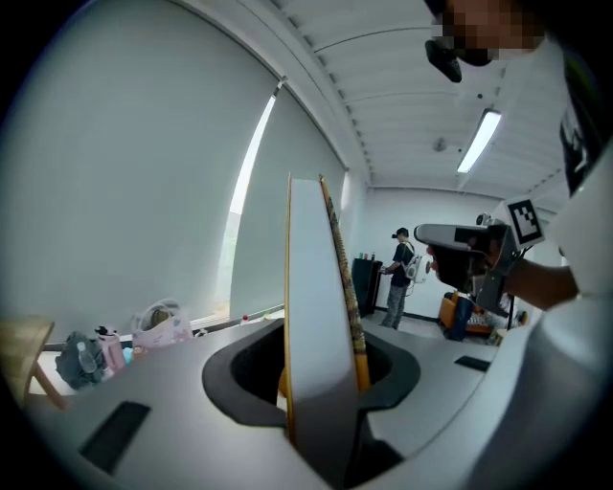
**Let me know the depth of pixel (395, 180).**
103.8 in.

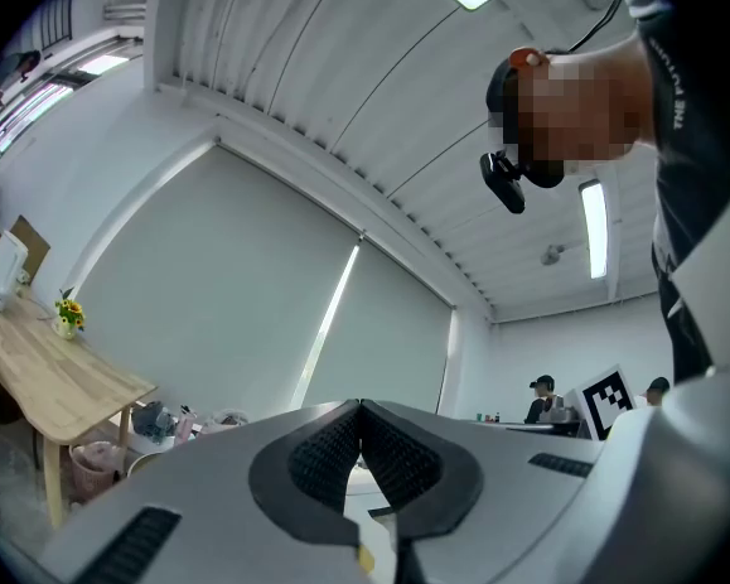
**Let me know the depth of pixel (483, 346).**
102.7 in.

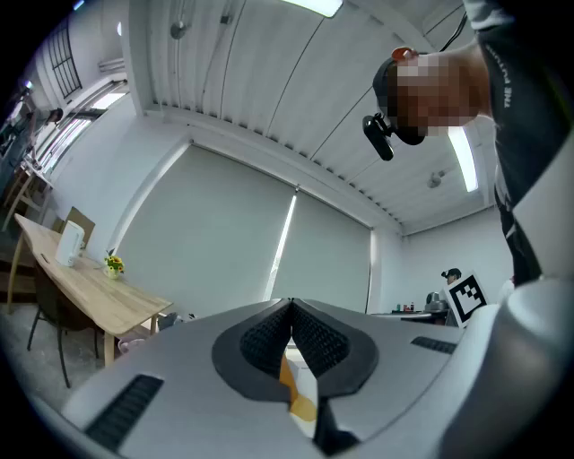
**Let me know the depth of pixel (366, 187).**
80.3 in.

